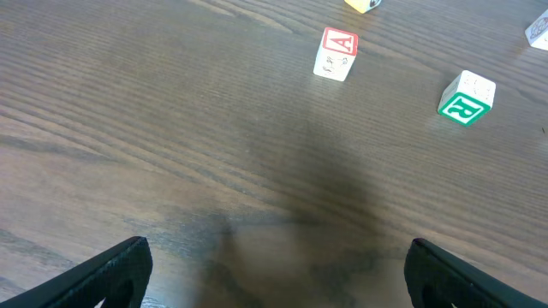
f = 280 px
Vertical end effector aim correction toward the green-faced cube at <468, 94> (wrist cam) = up
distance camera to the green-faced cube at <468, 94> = 226mm
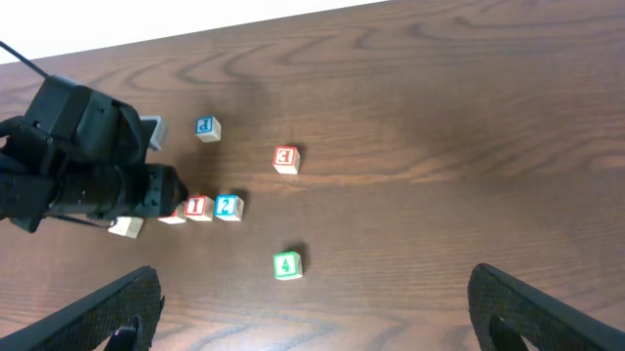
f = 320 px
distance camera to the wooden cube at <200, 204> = 453mm
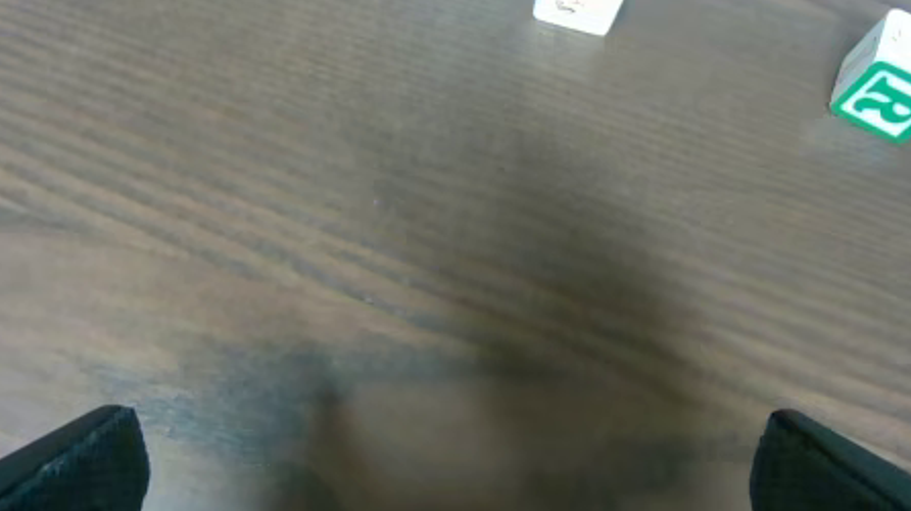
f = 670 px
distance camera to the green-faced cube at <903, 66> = 227mm
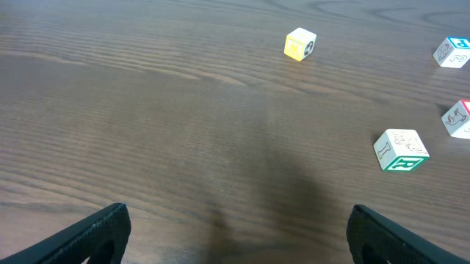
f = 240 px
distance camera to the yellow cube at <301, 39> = 323mm
